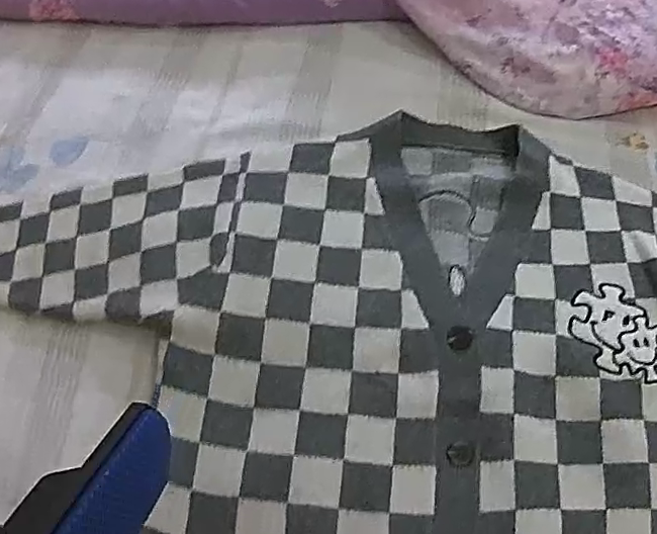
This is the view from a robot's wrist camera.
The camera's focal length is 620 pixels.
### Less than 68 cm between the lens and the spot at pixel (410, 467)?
yes

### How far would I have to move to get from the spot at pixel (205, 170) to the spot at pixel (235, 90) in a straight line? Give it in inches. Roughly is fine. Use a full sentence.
The 3D distance between the spot at pixel (205, 170) and the spot at pixel (235, 90) comes to 6 in.

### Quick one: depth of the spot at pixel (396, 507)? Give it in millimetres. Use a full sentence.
The z-distance from the camera to the spot at pixel (396, 507) is 524 mm.

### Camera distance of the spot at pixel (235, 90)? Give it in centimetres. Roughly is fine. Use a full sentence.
Measured from the camera, the spot at pixel (235, 90) is 84 cm away.

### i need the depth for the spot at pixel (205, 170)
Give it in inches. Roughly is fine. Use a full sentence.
The spot at pixel (205, 170) is at a depth of 30 in.

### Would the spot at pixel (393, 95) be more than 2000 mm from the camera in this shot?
no

